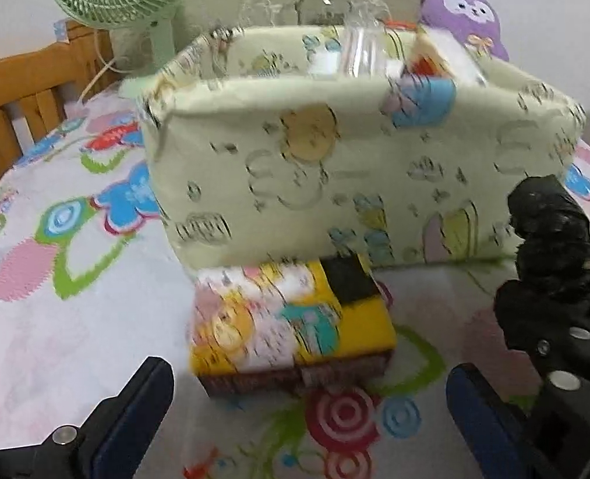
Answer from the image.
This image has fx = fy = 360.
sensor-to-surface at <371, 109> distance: 11.3 centimetres
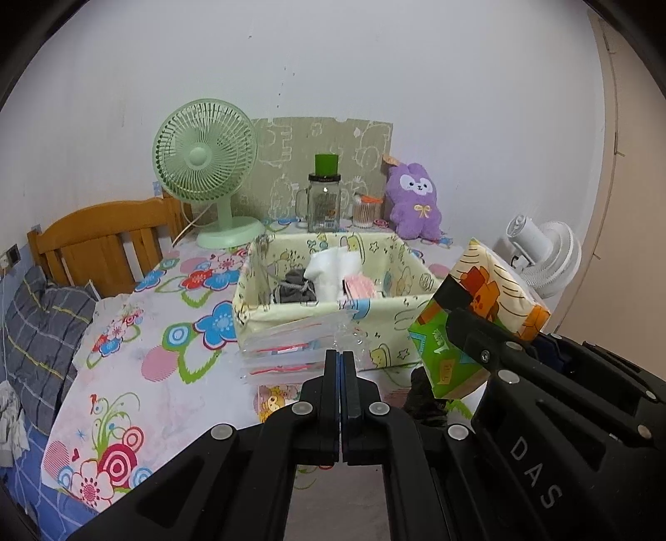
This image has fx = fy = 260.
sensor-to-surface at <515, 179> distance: 65.9 centimetres
